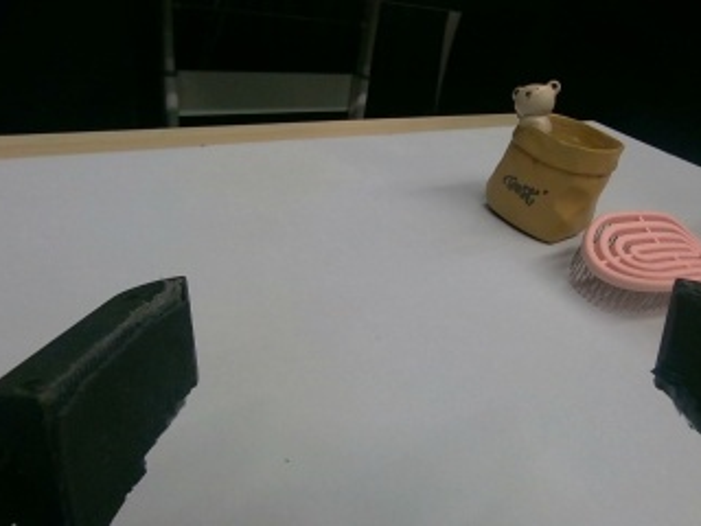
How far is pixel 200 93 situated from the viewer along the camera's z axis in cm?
168.8

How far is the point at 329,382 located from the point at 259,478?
5.3 cm

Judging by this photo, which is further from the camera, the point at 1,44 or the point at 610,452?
the point at 1,44

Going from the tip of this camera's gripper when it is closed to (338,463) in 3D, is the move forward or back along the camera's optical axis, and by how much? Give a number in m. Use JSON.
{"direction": "forward", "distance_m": 0.068}

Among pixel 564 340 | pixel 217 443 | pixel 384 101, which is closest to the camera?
pixel 217 443

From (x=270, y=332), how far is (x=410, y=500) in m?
0.102

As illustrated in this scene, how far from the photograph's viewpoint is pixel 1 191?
1.001 ft

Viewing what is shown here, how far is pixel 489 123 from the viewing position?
66.3 centimetres

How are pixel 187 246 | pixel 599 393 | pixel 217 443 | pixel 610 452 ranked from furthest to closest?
1. pixel 187 246
2. pixel 599 393
3. pixel 610 452
4. pixel 217 443

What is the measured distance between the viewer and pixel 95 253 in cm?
26.6

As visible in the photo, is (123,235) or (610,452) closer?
(610,452)

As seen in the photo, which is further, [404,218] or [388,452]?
[404,218]

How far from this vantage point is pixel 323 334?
9.35 inches

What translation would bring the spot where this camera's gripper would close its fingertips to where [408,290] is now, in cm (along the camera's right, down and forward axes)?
(1.7, 0.9, 16.5)

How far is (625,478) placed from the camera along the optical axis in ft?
0.626

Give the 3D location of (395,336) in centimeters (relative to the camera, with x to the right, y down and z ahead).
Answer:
(2.3, 3.8, 24.4)

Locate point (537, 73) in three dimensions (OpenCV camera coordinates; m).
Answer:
(0.588, -0.595, 1.449)

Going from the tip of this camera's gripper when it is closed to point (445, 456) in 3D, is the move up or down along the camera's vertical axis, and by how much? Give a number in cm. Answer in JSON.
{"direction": "down", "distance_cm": 7.1}

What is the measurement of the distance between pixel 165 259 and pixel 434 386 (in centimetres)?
16.1

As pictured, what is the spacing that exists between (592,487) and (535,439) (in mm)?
28

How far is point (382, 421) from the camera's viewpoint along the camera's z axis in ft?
0.651

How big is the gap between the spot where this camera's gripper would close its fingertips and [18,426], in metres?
0.079

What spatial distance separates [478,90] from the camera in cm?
168.7

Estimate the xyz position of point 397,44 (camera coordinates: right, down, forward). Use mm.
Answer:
(217, -991, 2145)

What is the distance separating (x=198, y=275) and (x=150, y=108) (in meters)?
1.525

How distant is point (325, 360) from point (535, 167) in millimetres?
215

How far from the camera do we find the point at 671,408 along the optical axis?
0.228 metres
